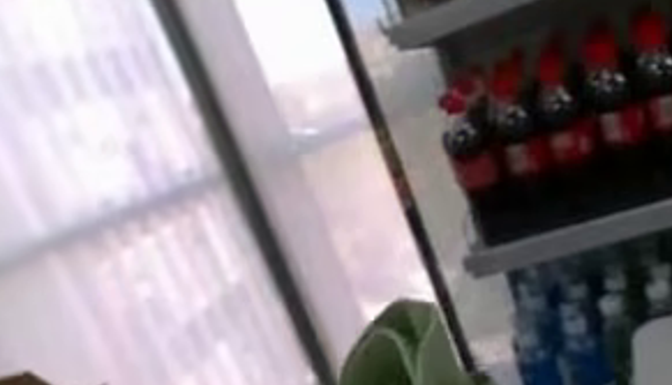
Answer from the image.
Which of the surface at column 543, row 344 or the surface at column 336, row 192 is the shorter distance from the camera?
=> surface at column 543, row 344
Give the depth of the surface at column 446, row 56 relative to the camera. In cm, please. A rough figure will do. Number only.
=> 146
How far from the camera would you say the surface at column 225, row 95 is in cm? A rough figure will do. Number only.
=> 199
From where this photo was taken, how far away is the surface at column 578, row 58 in cm? A rough figure will do. Number only.
=> 111
Along the viewing direction, how far away is the surface at column 213, row 307 in cm? A rough figure will do. Number only.
=> 221
Please tell me the depth of the surface at column 583, row 127 as seen from the camera. In cm, please. A rough figure will do. Number only.
=> 107
If you measured straight from the surface at column 225, row 95 to the surface at column 543, row 344 with a ruler, what would you get in cm? A rough figure will do. Number only.
=> 111
I need the actual distance from the surface at column 578, row 58 to the surface at column 213, row 307, not the on-screen one. In cm, please. A rough figure will do. Number only.
=> 140
